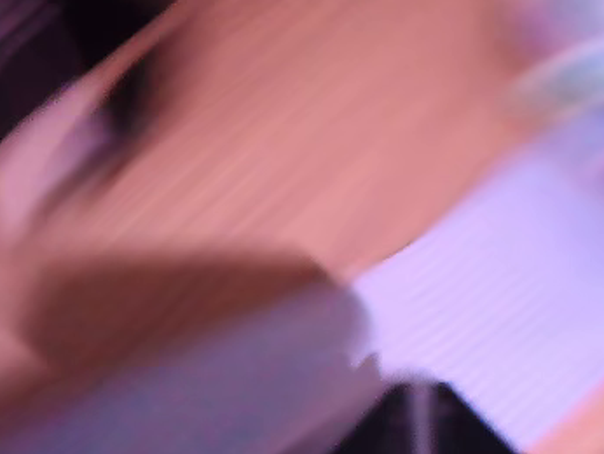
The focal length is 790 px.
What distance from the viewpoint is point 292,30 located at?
0.272m

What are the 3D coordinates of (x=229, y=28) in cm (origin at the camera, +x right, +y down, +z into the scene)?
(-2.4, -6.7, 27.2)

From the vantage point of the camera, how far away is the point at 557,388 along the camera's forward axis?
0.213 metres

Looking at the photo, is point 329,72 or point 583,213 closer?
point 583,213

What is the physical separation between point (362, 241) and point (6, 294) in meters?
0.101

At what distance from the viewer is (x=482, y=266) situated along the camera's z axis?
229 mm

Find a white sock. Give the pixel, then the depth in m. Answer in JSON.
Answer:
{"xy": [522, 299], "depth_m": 0.223}

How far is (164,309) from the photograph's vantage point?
0.231 metres

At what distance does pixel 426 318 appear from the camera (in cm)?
22.3

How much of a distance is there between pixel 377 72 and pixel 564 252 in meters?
0.087

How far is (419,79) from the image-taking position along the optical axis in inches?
10.32

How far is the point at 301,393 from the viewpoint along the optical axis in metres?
0.218

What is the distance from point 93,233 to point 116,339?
0.112ft

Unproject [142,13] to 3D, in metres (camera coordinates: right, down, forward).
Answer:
(-0.052, -0.071, 0.272)

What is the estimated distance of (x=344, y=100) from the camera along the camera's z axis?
26.0cm

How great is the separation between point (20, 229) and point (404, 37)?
13.7 cm

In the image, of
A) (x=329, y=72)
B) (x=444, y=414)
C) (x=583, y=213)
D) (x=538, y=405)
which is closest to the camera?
(x=444, y=414)

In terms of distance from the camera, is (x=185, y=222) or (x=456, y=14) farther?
(x=456, y=14)
